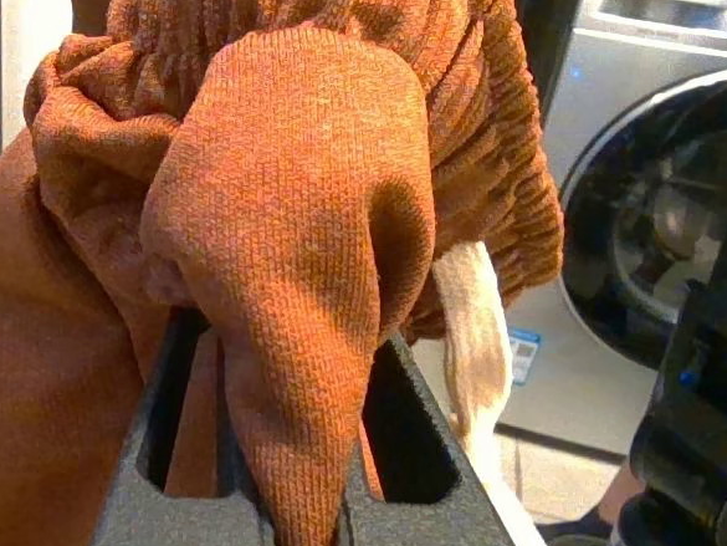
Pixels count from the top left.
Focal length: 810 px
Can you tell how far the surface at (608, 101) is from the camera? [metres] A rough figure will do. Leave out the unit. 1.3
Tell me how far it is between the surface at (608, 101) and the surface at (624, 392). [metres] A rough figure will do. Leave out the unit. 0.5
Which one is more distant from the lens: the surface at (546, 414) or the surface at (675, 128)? surface at (546, 414)
